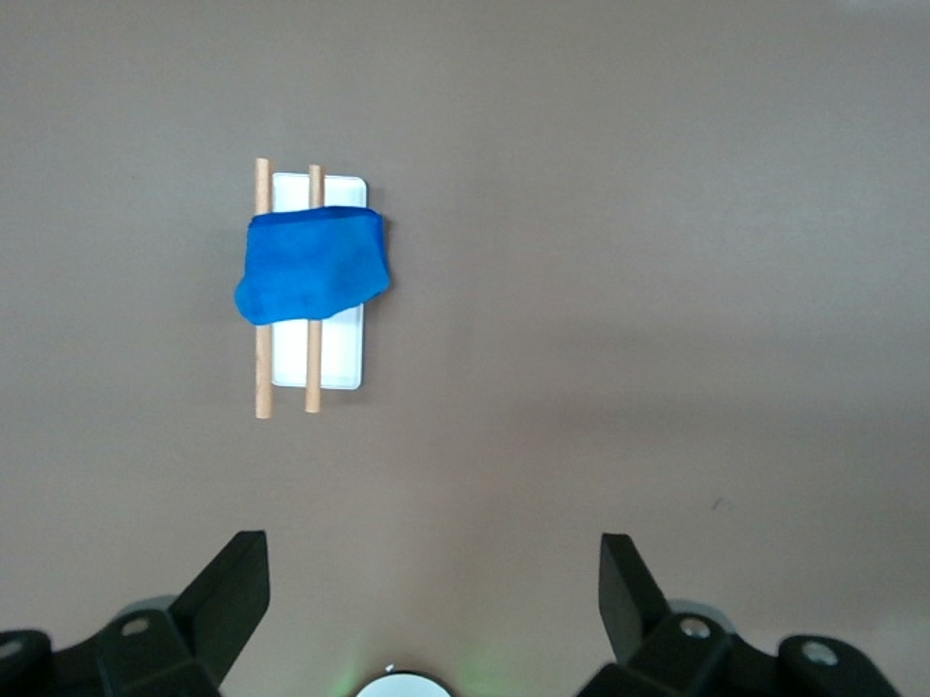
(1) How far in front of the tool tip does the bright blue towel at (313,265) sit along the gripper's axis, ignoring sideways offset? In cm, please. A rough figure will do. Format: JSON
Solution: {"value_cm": 37}
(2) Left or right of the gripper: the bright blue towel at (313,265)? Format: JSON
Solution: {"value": "left"}
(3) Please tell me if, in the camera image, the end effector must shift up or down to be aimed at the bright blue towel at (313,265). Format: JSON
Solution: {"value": "up"}
